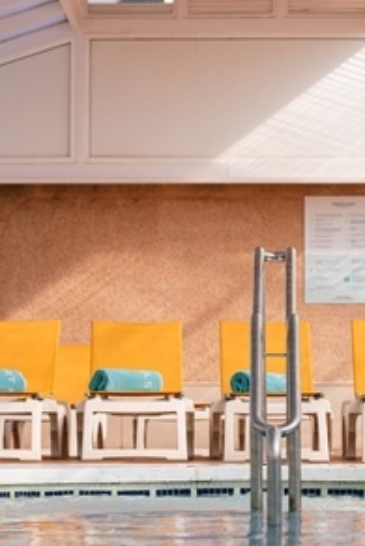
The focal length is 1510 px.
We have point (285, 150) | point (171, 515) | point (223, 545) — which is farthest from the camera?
point (285, 150)

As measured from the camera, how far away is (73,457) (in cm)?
1001

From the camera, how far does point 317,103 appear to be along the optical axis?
38.0 ft

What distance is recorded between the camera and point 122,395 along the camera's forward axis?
369 inches

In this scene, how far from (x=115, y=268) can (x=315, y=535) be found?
676 centimetres

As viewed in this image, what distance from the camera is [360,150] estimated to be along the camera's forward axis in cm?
1153

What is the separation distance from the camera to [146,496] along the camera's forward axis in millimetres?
7694

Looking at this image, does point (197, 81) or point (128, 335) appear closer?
point (128, 335)

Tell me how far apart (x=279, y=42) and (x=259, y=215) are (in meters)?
1.38

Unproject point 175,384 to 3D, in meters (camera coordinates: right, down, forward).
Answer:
(-0.05, 0.72, 9.69)

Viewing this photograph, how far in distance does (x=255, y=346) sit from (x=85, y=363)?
17.5 feet

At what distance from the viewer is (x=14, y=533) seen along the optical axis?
18.3 ft

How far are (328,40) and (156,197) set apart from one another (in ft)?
6.03

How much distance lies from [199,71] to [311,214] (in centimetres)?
144

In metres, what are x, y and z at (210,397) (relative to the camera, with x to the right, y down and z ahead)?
(0.22, 0.99, 11.99)

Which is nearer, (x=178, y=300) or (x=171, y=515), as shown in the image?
(x=171, y=515)

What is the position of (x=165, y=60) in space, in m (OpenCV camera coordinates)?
(-0.13, -1.64, 11.73)

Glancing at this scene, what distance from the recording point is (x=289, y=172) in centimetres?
1152

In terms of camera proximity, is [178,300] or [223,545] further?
[178,300]

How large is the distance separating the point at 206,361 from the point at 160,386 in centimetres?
266

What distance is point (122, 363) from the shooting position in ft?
31.9

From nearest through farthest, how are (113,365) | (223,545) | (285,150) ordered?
(223,545), (113,365), (285,150)

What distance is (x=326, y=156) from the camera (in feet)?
37.8
